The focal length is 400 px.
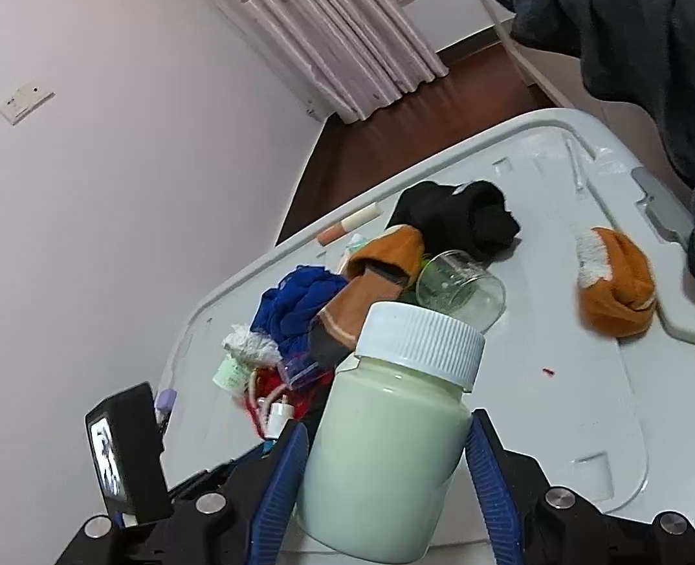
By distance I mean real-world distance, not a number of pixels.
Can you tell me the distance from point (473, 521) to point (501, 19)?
1185 mm

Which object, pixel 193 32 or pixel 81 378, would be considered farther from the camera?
pixel 193 32

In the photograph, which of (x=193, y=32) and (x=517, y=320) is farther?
(x=193, y=32)

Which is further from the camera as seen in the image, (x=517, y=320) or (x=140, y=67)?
(x=140, y=67)

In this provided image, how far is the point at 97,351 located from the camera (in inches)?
28.03

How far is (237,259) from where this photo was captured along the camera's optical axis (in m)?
1.177

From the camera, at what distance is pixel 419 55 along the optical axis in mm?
1672

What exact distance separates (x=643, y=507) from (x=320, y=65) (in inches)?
79.54

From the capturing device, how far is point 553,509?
6.2 cm

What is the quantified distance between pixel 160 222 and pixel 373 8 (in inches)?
52.69

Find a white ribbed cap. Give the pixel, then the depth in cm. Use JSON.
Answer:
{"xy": [420, 345], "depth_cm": 9.9}

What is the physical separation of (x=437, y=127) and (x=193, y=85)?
0.924 meters

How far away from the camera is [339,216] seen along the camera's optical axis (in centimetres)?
48.2

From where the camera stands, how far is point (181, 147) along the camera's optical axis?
112.4cm

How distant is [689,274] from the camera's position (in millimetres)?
164

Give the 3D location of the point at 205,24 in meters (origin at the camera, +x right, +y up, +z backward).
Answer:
(-0.655, 1.161, -1.426)

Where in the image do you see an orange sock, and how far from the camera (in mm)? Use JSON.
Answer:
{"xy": [616, 287], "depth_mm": 166}

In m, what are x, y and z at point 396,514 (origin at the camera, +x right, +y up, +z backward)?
(0.011, -0.058, -0.087)

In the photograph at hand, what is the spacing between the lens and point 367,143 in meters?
1.723

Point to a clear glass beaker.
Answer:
[461,287]
